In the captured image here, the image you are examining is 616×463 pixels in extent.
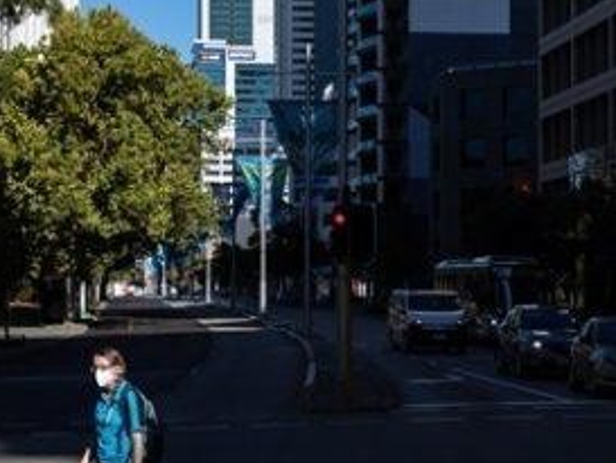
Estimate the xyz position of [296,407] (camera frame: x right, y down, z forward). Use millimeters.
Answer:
(-191, 2910, 28670)

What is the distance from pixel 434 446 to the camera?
21.5 meters

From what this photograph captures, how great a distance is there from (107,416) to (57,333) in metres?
67.8

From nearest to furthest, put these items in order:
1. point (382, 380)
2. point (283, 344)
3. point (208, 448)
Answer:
1. point (208, 448)
2. point (382, 380)
3. point (283, 344)

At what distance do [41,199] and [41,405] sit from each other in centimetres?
4396

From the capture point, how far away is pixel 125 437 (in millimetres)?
10643

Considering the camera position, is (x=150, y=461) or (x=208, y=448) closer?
(x=150, y=461)

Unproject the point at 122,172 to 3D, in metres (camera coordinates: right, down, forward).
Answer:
(-8.46, -2.68, 78.79)

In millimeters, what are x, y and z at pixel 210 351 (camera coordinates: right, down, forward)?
(-3084, 3799, 54902)

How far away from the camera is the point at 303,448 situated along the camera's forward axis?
21.5 meters

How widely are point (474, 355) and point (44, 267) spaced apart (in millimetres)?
31610

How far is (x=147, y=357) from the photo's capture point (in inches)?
2013

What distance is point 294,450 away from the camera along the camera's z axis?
2120 cm

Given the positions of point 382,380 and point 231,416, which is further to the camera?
point 382,380

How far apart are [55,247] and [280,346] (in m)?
22.1

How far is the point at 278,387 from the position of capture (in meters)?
35.3

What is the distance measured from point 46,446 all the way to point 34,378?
63.6 feet

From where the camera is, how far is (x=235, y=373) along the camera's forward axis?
41.0m

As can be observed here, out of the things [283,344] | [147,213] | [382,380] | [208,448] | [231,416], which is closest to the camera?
[208,448]

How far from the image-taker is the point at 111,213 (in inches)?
3111

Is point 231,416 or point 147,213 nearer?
point 231,416

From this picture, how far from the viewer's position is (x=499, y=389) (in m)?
34.0

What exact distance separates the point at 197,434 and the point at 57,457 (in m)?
3.60
